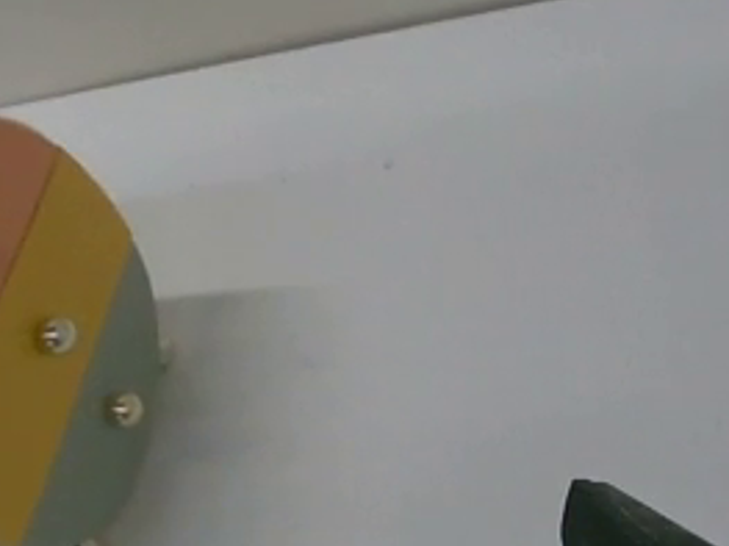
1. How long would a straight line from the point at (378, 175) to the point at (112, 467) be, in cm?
Estimated: 27.6 cm.
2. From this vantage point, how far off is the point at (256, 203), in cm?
That's 79.8 cm.
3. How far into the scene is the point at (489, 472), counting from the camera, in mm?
About 596 mm.
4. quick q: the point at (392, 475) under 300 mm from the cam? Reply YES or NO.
NO
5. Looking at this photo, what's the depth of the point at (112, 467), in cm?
64.1 cm or so.
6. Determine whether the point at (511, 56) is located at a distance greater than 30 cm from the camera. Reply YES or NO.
YES
